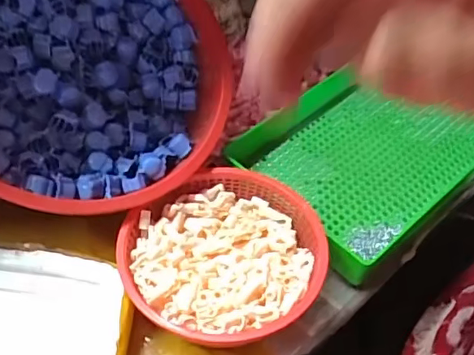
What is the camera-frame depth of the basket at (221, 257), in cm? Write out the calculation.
Opposite edges: (115, 253), (329, 253)
Physical size parallel to the image plane ≈ 14.6 cm
Apparent size = 329 - 115 = 214 px
Focal length ≈ 530 px
Depth = focal length · physical size / apparent size = 530 · 14.6 / 214 = 36.2 cm
